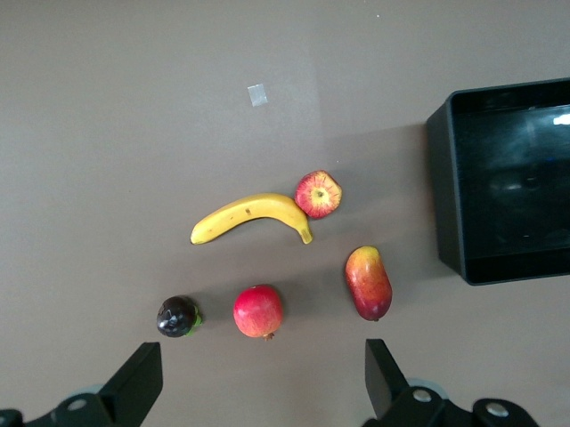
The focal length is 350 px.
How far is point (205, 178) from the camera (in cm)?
54.7
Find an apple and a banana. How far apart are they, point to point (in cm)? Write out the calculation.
Apple: pixel (319, 193), depth: about 49.5 cm
Banana: pixel (264, 205), depth: about 51.9 cm
Gap in the image plane: about 8.2 cm
Depth gap = 51.9 - 49.5 = 2.4 cm
Straight-line distance = sqrt(gap in the image plane^2 + depth gap^2) = sqrt(8.2^2 + 2.4^2) = 8.5 cm
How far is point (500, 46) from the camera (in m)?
0.530
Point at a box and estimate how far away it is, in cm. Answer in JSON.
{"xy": [500, 140], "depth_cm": 55.0}
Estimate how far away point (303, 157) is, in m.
0.547
